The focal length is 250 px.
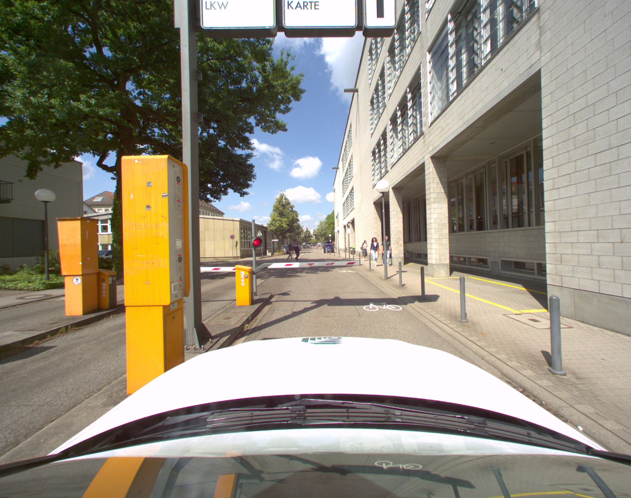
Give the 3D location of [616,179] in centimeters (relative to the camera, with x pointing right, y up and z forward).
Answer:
(448, 102, 361)

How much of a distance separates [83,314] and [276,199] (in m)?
42.0

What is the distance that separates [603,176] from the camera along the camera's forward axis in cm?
376

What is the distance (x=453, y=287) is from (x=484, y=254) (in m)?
4.30

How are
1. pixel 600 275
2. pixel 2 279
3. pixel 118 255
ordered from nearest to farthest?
1. pixel 2 279
2. pixel 118 255
3. pixel 600 275

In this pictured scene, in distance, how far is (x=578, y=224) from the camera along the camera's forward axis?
4.17m

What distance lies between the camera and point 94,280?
11.6 m

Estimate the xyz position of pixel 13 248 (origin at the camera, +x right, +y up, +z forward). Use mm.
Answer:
(-17468, 56, 14560)

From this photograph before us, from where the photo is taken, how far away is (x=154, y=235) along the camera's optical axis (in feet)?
7.84

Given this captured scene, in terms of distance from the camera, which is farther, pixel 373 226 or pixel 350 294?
pixel 373 226

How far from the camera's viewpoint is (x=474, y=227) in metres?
11.8

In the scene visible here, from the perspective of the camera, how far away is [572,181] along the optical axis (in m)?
4.22

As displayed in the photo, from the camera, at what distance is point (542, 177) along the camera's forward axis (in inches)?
189

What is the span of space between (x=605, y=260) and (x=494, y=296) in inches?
101

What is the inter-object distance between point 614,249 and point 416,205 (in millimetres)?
17512

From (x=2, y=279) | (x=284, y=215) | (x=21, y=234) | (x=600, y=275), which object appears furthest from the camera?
(x=284, y=215)

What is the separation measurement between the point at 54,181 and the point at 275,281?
59.2 ft

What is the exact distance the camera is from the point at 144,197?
239 centimetres

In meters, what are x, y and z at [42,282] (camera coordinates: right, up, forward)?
(-10.72, -1.31, 9.89)

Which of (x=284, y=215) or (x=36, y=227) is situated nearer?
(x=36, y=227)

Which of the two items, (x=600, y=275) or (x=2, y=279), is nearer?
(x=2, y=279)

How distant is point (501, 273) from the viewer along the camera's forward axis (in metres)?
9.64

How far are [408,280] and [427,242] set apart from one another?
206 centimetres
